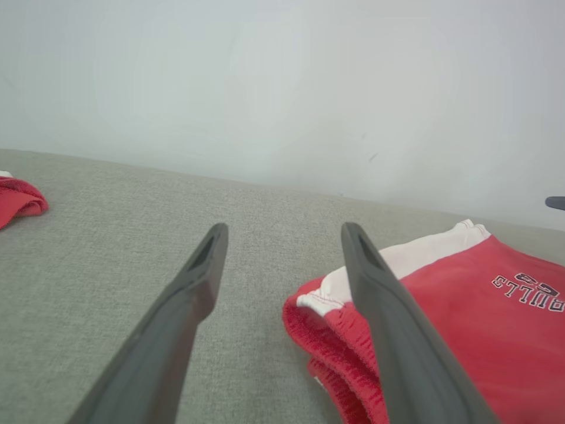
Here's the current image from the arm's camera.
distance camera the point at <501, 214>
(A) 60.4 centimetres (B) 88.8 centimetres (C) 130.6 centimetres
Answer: A
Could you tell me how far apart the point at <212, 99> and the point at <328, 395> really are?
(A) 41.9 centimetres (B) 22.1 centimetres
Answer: A
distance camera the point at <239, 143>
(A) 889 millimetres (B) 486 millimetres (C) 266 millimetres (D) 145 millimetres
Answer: B
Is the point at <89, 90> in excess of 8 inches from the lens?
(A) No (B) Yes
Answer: B
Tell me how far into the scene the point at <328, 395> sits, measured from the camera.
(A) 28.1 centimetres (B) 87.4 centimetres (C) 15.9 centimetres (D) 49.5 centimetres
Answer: C
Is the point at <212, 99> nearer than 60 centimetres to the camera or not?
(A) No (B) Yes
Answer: B
